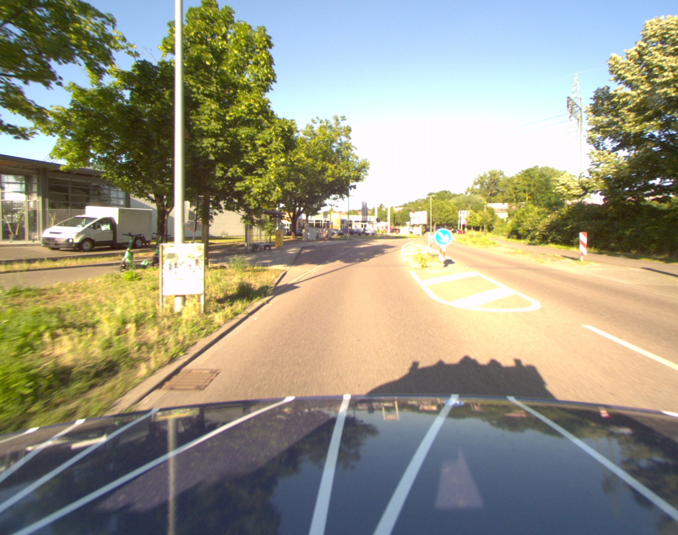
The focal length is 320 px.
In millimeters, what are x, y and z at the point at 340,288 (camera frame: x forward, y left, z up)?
(9056, -32, -558)

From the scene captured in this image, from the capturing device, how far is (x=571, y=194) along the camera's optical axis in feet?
57.0

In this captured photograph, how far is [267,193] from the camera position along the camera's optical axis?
8.75m

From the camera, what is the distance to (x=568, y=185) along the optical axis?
684 inches

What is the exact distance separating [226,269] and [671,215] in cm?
2140

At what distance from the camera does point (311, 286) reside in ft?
31.6

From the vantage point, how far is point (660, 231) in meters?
15.1

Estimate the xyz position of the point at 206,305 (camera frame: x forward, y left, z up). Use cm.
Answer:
(652, 263, -74)

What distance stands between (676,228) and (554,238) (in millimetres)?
10187

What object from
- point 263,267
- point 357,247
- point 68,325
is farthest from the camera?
point 357,247

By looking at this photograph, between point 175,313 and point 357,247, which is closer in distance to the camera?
point 175,313

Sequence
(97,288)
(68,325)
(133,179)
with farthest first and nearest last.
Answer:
1. (133,179)
2. (97,288)
3. (68,325)

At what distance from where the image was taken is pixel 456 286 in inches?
336

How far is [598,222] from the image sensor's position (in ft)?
63.3

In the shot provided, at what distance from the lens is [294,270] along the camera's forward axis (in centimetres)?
1310

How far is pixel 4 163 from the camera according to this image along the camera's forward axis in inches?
675

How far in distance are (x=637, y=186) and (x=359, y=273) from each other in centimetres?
1639

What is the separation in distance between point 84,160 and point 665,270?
81.2 feet

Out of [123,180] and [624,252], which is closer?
[123,180]

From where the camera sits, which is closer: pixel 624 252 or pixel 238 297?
pixel 238 297

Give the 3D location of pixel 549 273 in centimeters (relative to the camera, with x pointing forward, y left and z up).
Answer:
(1147, -765, -18)

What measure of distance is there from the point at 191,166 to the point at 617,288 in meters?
12.2

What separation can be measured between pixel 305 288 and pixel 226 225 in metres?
31.4
